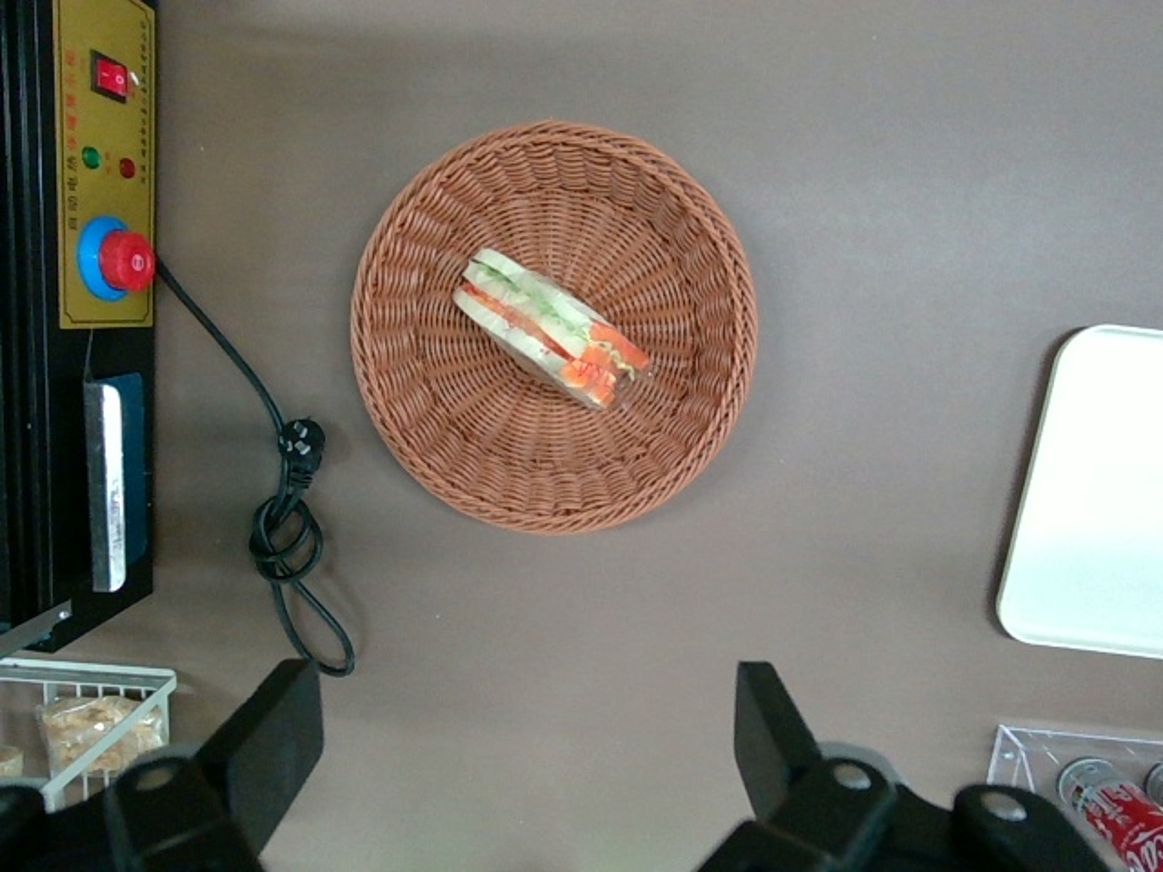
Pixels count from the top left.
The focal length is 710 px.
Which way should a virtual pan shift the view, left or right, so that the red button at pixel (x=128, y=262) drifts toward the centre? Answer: Left
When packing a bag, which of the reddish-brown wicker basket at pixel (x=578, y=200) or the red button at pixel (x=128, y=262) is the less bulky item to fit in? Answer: The red button
